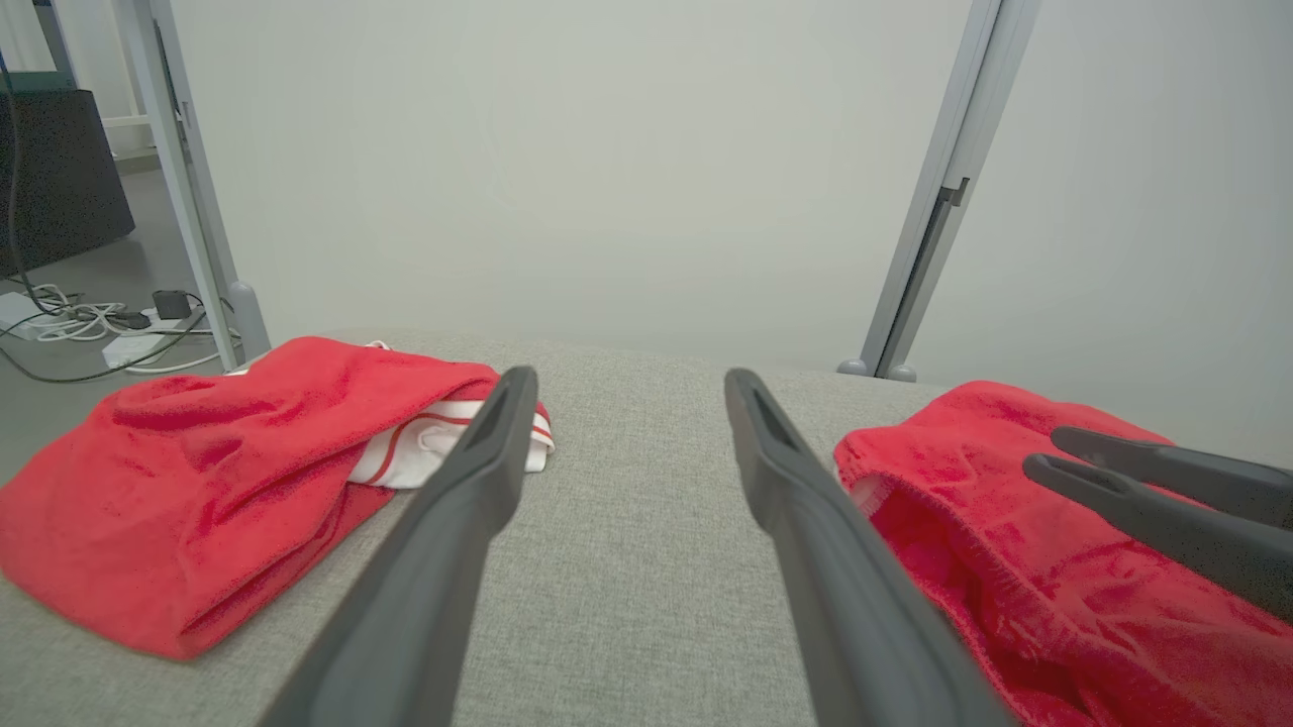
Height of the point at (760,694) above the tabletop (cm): 0.0
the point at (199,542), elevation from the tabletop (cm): 2.8
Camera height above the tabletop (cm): 19.6
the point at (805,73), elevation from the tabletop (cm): 21.0
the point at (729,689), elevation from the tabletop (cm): 0.0
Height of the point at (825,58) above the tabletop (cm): 22.6
